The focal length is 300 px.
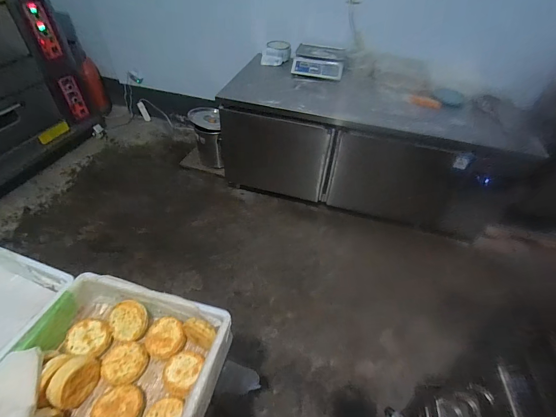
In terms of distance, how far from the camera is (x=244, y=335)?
1656mm

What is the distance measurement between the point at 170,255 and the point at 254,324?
80.2cm

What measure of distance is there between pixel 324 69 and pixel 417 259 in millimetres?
1450

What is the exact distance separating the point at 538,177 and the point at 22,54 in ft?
10.77

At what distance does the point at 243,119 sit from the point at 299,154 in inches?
18.44

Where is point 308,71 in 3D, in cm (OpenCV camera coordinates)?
(20.9, -93.4, 204.5)

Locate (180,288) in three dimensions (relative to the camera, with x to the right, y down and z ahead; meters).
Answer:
(-0.573, 0.469, 1.768)

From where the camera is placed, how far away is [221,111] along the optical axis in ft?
6.65

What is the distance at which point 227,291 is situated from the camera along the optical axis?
187.7 centimetres

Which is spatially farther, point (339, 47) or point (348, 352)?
point (339, 47)

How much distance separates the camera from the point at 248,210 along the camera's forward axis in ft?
7.68

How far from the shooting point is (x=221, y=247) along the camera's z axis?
2.16 m

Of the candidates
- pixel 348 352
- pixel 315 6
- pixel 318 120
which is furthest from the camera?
pixel 315 6

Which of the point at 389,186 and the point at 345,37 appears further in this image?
the point at 345,37

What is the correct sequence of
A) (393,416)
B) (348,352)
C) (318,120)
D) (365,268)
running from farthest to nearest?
(365,268), (318,120), (348,352), (393,416)

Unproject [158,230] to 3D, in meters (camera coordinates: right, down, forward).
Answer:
(-0.886, 0.162, 2.227)

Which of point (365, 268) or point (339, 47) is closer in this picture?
point (365, 268)

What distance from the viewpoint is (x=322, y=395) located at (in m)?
1.50

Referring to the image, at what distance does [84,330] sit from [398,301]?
168.5cm

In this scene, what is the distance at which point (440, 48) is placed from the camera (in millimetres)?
1913

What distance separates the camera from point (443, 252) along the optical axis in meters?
1.90

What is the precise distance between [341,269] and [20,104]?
2.61 m

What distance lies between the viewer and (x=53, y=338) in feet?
2.33
